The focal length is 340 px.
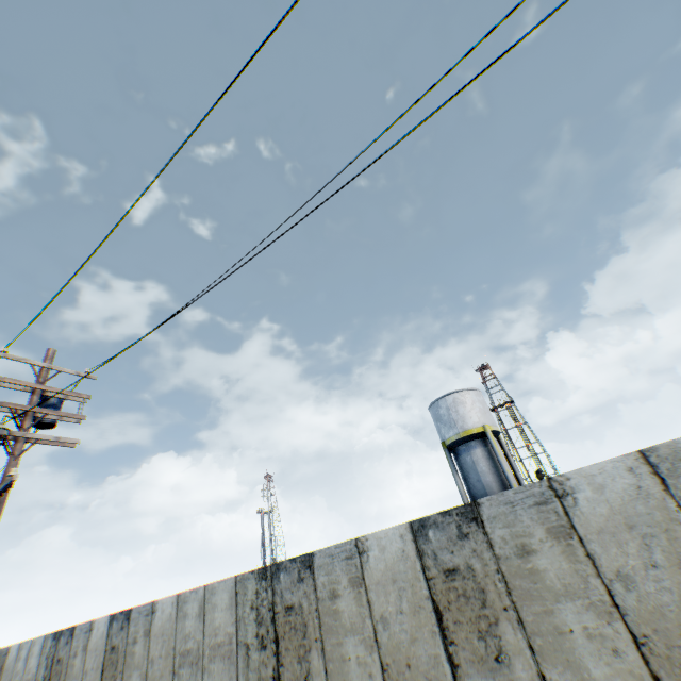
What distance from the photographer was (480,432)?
900 inches

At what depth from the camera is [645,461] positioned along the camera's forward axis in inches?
181

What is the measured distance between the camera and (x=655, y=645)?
13.1 ft

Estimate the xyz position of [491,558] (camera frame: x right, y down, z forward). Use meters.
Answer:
(2.32, 3.36, 5.25)

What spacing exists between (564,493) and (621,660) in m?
1.84

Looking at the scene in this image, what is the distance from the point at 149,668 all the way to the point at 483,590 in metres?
9.32

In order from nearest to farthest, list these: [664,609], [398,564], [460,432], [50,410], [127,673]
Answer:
[664,609] → [398,564] → [50,410] → [127,673] → [460,432]

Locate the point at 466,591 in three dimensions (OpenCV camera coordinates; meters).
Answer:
(1.96, 3.89, 5.29)

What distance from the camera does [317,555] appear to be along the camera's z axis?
707cm

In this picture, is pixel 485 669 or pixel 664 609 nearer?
pixel 664 609

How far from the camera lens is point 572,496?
4.92 metres

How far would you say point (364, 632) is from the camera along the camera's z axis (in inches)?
235

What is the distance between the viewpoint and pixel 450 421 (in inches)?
942

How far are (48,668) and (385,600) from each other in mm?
14145

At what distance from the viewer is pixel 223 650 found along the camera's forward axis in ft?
25.1

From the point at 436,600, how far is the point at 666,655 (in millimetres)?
2759

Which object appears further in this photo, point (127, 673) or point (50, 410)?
point (127, 673)

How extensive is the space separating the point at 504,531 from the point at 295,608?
460 centimetres

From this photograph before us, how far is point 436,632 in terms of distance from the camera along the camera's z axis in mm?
5328

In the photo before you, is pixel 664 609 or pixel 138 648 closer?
pixel 664 609

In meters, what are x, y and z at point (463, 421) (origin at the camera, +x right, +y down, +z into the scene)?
(8.45, 5.60, 23.42)

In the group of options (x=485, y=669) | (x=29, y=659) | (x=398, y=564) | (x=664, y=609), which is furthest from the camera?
(x=29, y=659)

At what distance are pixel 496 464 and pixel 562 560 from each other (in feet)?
63.4
